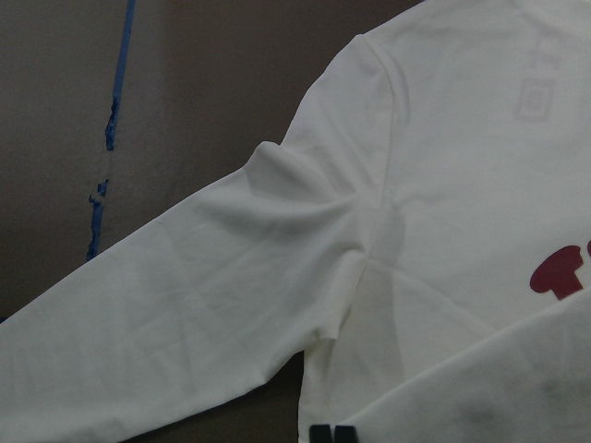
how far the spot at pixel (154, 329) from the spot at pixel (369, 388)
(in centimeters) 15.3 centimeters
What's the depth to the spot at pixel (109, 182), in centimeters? 35.6 centimeters
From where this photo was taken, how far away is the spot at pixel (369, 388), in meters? 0.242 meters
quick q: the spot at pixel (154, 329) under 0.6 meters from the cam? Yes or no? Yes
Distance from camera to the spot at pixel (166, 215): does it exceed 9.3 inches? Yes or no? Yes
